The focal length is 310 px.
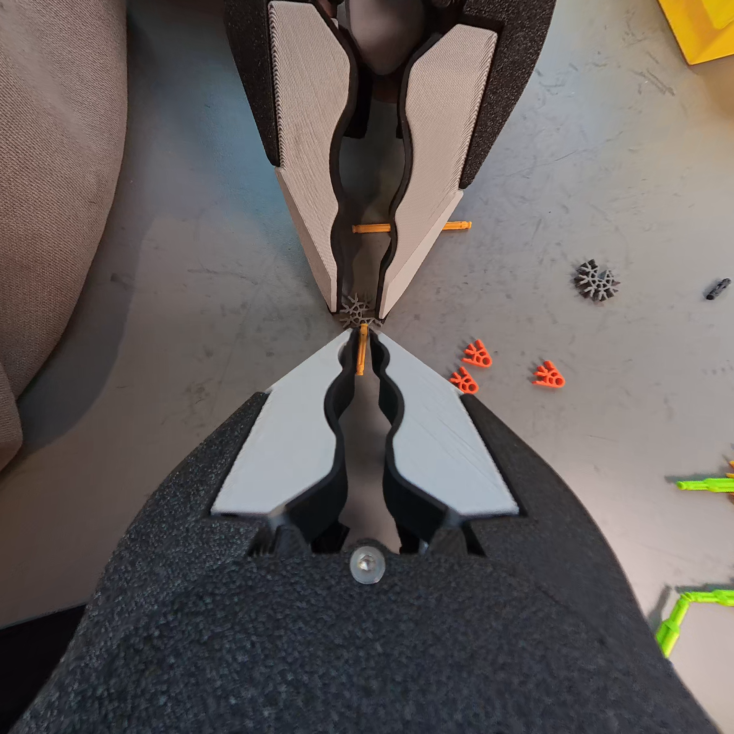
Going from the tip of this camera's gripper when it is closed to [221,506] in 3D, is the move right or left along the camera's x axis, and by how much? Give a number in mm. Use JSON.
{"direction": "left", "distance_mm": 31}

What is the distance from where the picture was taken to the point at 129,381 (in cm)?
15.1

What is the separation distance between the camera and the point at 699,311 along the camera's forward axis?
167mm

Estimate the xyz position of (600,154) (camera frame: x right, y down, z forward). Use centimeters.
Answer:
(13.3, -12.1, 17.5)

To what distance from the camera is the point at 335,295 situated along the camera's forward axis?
14.3 centimetres

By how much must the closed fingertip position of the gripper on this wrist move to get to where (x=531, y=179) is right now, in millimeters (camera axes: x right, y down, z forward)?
(92, -90, 19)

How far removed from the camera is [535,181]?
0.17 metres

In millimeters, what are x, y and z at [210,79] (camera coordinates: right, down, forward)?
(-87, -159, 171)

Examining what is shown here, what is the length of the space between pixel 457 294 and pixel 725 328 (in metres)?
0.15

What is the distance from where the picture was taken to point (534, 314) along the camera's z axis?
163 millimetres

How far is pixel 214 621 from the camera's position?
0.148 ft

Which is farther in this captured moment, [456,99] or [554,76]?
[554,76]

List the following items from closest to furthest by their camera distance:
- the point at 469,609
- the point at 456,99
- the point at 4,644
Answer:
the point at 469,609 → the point at 456,99 → the point at 4,644

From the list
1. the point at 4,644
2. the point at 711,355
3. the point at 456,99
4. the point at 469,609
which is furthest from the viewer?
the point at 711,355

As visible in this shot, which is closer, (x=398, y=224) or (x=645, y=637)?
(x=645, y=637)

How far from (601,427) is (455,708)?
162 millimetres

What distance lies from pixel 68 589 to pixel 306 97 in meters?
0.22

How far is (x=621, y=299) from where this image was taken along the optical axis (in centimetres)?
16.6

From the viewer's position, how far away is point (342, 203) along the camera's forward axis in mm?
124

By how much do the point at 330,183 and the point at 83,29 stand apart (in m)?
0.14

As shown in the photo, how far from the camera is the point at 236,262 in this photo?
160mm

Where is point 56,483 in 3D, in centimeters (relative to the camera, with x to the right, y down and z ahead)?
(-14.6, 5.5, 14.4)

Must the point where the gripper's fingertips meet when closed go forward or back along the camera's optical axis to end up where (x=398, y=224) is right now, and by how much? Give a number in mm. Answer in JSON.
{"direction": "back", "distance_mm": 32}

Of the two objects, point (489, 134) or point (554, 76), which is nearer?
point (489, 134)

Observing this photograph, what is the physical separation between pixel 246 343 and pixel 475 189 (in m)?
0.15

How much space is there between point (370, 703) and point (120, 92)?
24.7 cm

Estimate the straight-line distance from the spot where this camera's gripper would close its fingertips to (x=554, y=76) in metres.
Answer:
0.19
